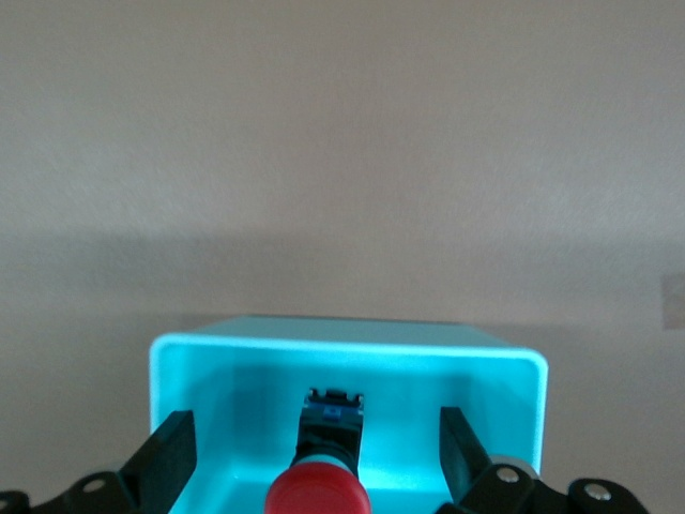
Give the 3D distance separating the red button at x=318, y=495 and pixel x=412, y=382.
~89 millimeters

Could you work out the distance between pixel x=641, y=57 and pixel x=339, y=199?
~164 millimeters

Need the closer of pixel x=561, y=382 and the red button at x=318, y=495 to the camera.
the red button at x=318, y=495

